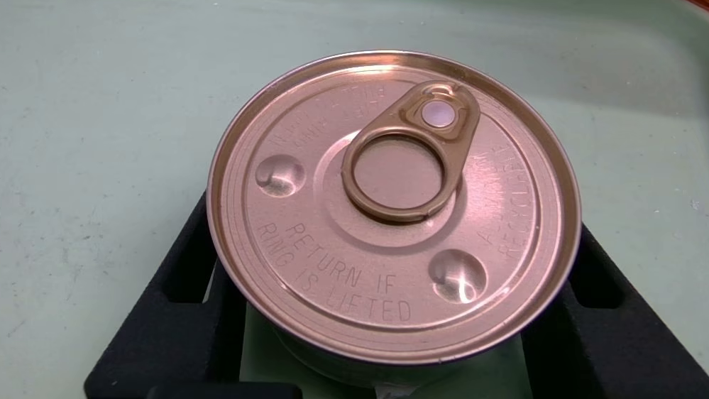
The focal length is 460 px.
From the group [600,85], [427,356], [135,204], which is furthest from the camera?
[600,85]

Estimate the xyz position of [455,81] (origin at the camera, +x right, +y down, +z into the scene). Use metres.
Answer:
(0.022, -0.026, 0.099)

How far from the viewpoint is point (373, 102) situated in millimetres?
96

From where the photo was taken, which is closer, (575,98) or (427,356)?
(427,356)

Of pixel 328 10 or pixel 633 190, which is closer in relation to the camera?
pixel 633 190

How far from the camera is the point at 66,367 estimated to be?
0.379 feet

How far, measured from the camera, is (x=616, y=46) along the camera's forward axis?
165 millimetres

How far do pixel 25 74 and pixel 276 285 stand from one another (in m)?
0.146

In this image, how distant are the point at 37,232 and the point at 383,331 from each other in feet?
0.375

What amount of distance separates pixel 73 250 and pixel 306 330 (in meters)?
0.092

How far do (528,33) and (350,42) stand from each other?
65 millimetres

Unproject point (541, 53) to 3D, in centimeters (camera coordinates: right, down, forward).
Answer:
(6.6, -5.2, 16.4)

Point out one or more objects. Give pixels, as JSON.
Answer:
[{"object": "gold pull-ring lid", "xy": [394, 207]}]

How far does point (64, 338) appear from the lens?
119mm

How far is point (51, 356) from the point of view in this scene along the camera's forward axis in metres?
0.117

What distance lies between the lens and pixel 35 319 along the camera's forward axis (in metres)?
0.121

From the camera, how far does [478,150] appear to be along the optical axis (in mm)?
92

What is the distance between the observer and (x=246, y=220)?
8.4cm
